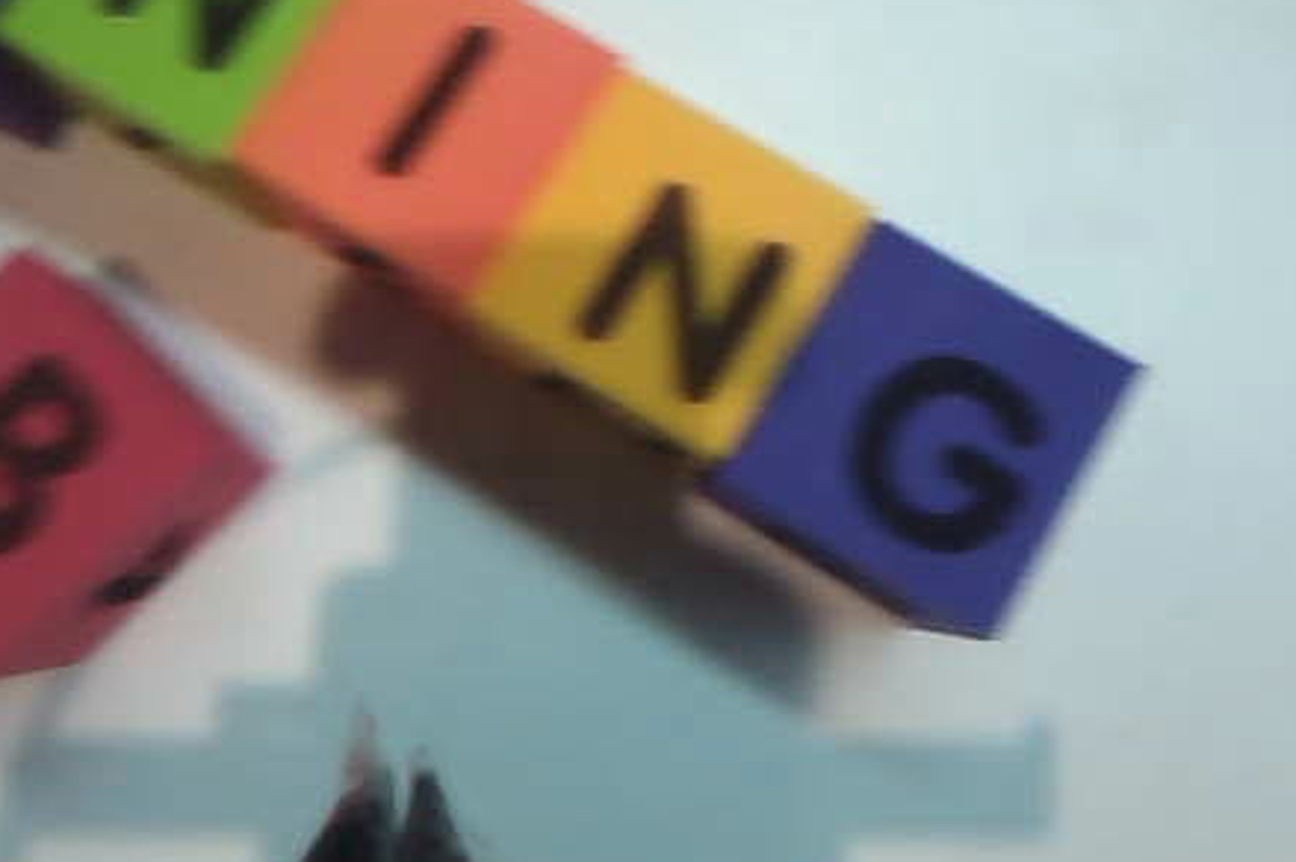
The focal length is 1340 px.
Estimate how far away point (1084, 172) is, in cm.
28.0
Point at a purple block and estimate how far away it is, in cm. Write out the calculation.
Pixel: (913, 450)
Endpoints: (841, 574), (1001, 291)
Span in the image = √((1001 − 841)² + (574 − 291)²) = 325 px
Actual span ≈ 5.4 cm
Distance = focal length × actual span ÷ span in the image = 1340 × 5.4 ÷ 325 = 22.3 cm
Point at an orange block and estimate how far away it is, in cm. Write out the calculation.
Pixel: (435, 95)
Endpoints: (310, 37), (536, 188)
Span in the image = √((536 − 310)² + (188 − 37)²) = 272 px
Actual span ≈ 4.8 cm
Distance = focal length × actual span ÷ span in the image = 1340 × 4.8 ÷ 272 = 23.6 cm
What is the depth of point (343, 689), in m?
0.260
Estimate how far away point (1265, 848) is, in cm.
25.1
